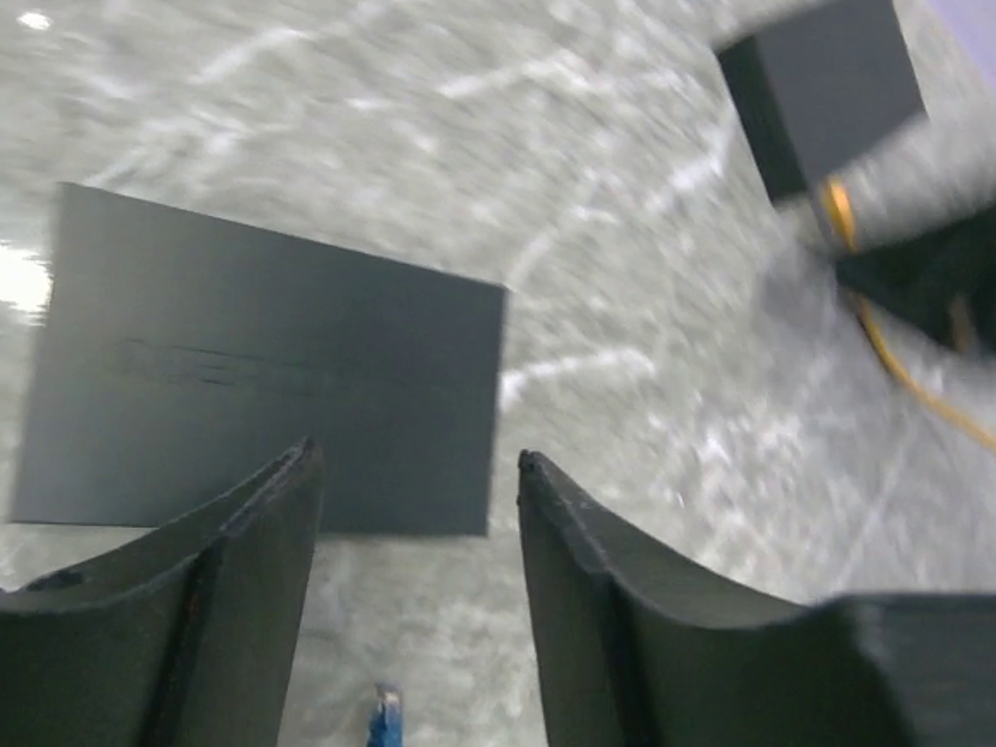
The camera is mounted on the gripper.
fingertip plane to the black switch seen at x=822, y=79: 30.6 centimetres
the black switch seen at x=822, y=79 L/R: Right
